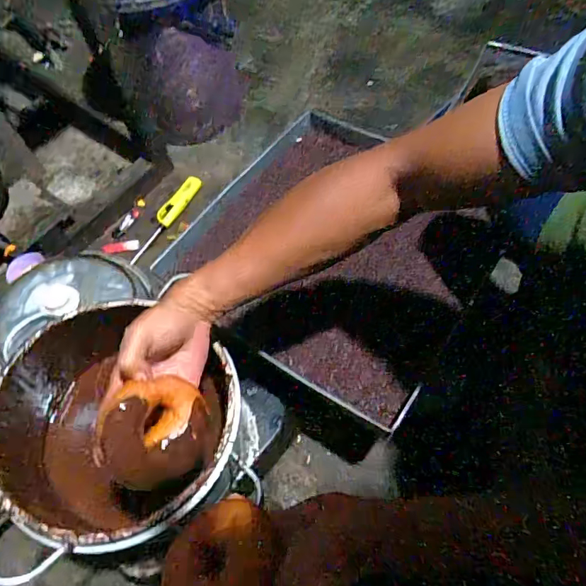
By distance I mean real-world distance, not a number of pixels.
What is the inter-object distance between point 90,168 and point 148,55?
12.70 inches

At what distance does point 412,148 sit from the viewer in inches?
15.29

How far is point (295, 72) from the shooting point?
110.3cm

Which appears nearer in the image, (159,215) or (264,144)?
(159,215)

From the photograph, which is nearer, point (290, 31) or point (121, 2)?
point (121, 2)

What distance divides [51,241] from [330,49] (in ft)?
2.502

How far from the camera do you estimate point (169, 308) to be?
42.4 cm

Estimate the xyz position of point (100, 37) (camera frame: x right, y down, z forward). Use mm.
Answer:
(-384, -508, 914)

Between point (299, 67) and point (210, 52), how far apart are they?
0.718 ft

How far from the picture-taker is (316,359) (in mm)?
674

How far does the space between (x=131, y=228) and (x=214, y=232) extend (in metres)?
0.341

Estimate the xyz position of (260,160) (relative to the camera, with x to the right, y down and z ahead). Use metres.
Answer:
(-0.060, -0.241, 0.834)

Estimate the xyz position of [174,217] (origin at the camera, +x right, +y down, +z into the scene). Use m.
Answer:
(-0.269, -0.171, 1.040)

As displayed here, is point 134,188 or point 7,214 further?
point 134,188

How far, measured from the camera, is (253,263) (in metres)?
0.442

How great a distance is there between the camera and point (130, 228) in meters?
1.029

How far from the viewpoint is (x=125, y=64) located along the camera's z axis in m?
0.971

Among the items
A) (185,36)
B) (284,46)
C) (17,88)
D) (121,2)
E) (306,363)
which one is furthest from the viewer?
(17,88)

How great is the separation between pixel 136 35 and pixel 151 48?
0.039 metres

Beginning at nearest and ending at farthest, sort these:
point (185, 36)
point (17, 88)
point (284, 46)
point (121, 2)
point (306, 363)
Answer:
point (306, 363), point (121, 2), point (185, 36), point (284, 46), point (17, 88)

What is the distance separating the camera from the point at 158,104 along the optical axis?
3.465 feet

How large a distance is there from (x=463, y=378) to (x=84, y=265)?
640mm

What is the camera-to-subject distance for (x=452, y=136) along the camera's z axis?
1.210ft
